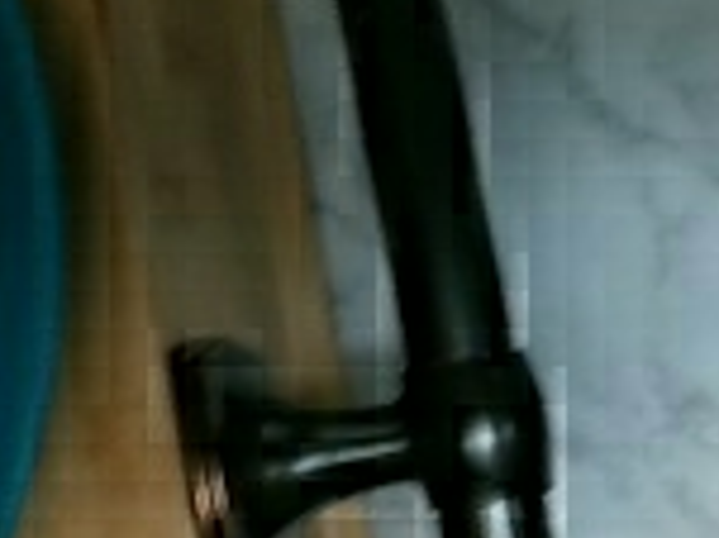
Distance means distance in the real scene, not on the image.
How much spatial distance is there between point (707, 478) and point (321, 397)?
0.094 metres

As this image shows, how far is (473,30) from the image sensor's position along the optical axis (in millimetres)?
365

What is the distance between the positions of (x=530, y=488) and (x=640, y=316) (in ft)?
0.315

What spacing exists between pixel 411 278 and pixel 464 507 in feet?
0.142

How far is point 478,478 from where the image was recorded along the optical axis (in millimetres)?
267

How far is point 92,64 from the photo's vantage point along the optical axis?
0.813 feet

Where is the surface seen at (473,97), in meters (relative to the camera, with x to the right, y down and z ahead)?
(0.028, -0.043, 0.364)

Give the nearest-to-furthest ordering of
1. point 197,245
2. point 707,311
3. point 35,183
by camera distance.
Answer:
1. point 35,183
2. point 197,245
3. point 707,311

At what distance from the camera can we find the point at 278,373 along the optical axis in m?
0.324

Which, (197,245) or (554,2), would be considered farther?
(554,2)

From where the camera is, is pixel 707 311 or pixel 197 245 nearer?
pixel 197 245

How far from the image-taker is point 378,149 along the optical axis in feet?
0.914

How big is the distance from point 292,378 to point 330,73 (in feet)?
0.272

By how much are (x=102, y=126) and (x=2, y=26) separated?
2.7 cm

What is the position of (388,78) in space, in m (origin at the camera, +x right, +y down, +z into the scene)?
(0.005, -0.036, 0.277)

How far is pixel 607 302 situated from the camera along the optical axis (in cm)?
35.5

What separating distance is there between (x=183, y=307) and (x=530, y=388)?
0.221 feet

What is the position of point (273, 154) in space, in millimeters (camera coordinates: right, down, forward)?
(-20, -27, 354)

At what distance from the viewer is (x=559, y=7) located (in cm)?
36.0

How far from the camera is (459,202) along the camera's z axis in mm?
275

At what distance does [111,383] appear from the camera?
0.244 m

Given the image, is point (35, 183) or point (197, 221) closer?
point (35, 183)

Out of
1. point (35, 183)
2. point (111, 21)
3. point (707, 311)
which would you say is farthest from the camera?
point (707, 311)
